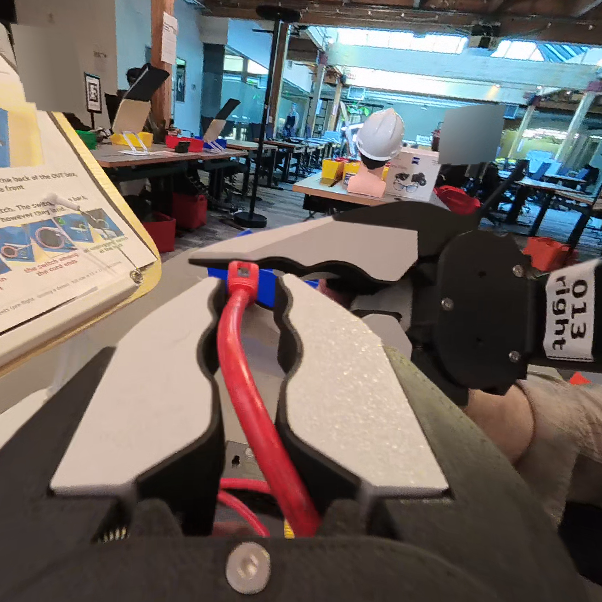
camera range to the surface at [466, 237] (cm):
18.2
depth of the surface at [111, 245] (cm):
30.1
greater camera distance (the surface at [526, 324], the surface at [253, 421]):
surface at [526, 324]
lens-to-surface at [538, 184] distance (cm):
524.0
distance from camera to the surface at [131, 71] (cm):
310.3
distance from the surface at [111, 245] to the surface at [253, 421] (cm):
28.2
